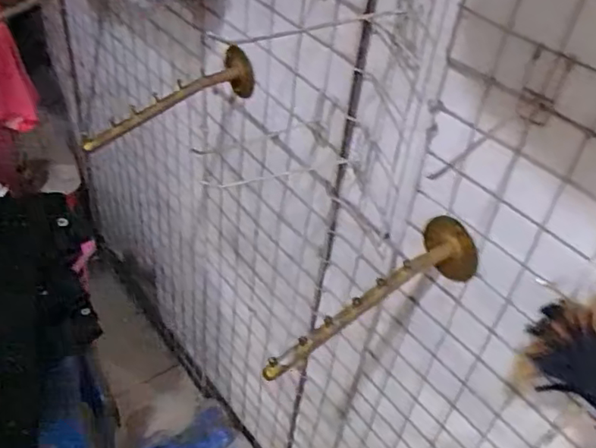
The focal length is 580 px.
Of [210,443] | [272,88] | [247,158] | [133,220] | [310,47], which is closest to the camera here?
[310,47]

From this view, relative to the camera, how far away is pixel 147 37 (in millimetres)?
1039

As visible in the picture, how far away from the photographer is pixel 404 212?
67.4 centimetres

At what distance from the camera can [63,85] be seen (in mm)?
1609

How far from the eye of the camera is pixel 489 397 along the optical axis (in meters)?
0.68

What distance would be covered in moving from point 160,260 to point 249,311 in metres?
0.34

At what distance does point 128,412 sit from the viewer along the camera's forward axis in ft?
5.28

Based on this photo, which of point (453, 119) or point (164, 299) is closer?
point (453, 119)

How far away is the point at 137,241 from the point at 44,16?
2.013 feet

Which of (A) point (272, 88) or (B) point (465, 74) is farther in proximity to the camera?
(A) point (272, 88)

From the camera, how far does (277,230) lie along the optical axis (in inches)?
36.95

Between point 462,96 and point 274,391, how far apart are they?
2.749ft

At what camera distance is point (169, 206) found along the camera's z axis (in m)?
1.31

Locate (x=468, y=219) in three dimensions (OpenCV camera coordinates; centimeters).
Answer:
(17.8, -0.5, 60.2)

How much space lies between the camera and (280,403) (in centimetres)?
120.0

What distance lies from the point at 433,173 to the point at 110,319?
134.6cm

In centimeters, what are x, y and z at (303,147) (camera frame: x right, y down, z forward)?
(0.8, -10.4, 79.1)

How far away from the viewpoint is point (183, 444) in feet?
4.46

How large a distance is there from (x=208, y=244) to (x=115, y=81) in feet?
1.35

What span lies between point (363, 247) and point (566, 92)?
352 mm

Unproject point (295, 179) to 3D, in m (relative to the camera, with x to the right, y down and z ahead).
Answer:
(-0.004, -0.065, 0.843)

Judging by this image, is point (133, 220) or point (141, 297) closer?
point (133, 220)

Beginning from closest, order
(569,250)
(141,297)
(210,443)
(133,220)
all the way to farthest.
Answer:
(569,250)
(210,443)
(133,220)
(141,297)
